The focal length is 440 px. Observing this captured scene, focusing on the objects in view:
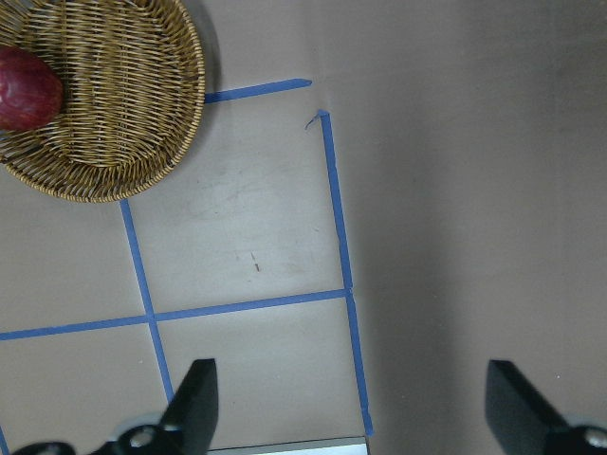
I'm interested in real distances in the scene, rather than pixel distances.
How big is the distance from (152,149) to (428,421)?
17.87 inches

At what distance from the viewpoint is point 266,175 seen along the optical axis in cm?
48.1

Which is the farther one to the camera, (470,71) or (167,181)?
(167,181)

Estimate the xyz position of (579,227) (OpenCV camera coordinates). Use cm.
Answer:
(29.7, 0.1, 47.9)

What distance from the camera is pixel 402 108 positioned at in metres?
0.461

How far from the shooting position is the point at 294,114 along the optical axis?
0.466m

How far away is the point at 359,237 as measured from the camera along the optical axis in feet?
1.610

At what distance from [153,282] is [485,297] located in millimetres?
383

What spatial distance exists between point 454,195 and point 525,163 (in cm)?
8.1

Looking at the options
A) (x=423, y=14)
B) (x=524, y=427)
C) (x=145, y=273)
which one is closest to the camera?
(x=524, y=427)

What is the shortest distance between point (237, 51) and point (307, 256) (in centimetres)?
23.2

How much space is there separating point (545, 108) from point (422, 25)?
15.5 centimetres

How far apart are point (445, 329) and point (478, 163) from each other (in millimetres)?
193

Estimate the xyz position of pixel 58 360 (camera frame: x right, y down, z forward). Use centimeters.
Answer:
(-30.6, 16.5, 53.7)

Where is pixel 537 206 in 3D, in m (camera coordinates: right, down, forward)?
(0.249, -0.022, 0.476)

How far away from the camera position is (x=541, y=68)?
1.471ft

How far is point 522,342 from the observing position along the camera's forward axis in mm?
509

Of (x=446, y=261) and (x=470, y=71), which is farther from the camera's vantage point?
(x=446, y=261)

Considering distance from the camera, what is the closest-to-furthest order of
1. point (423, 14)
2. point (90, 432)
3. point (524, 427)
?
1. point (524, 427)
2. point (423, 14)
3. point (90, 432)

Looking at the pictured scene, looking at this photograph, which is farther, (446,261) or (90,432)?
(90,432)

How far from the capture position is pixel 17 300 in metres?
0.522

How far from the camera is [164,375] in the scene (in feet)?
1.758

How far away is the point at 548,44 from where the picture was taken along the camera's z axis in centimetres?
44.4
